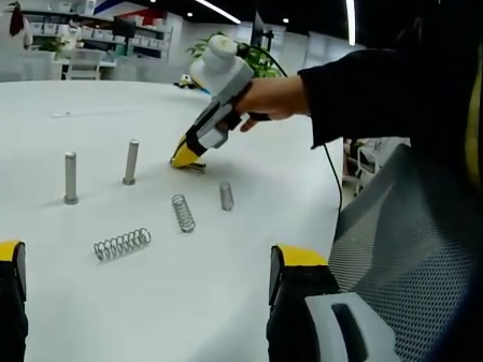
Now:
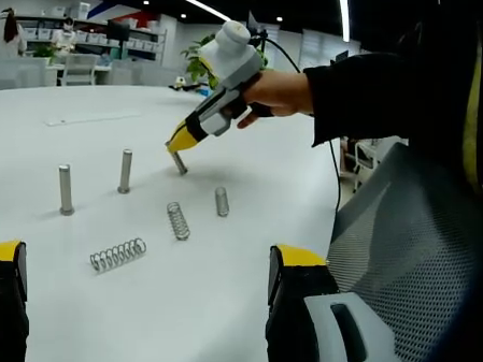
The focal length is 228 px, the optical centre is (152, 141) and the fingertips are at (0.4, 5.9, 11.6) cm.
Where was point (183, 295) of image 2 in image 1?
[187, 288]
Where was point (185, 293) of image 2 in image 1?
[189, 286]
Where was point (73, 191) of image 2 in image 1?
[78, 180]
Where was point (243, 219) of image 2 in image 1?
[247, 214]
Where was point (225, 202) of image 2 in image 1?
[229, 196]
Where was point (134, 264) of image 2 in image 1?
[138, 255]
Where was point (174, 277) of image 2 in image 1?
[179, 269]
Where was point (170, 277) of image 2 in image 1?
[174, 269]
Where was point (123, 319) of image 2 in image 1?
[126, 310]
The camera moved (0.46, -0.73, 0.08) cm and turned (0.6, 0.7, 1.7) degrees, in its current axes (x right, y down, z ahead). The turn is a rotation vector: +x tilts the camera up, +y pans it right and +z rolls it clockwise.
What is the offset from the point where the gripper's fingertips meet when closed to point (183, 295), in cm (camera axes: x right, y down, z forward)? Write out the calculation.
In image 1: (187, 288)
Lens distortion: too large to triangulate
Estimated depth ≈ 15.6 cm
Right of the camera ≈ 2.5 cm
Down from the camera ≈ 12.8 cm
From the fingertips = (right, down, depth) − fingertips = (2.5, 12.8, 15.6) − (0.4, 5.9, 11.6) = (2.1, 6.9, 4.0) cm
Between the fingers? no
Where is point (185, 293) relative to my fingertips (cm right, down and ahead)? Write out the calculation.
In image 1: (189, 286)
Lens distortion: too large to triangulate
Estimated depth ≈ 15.9 cm
Right of the camera ≈ 2.7 cm
Down from the camera ≈ 12.8 cm
From the fingertips = (right, down, depth) − fingertips = (2.7, 12.8, 15.9) − (0.4, 5.9, 11.6) = (2.3, 6.9, 4.3) cm
Between the fingers? no
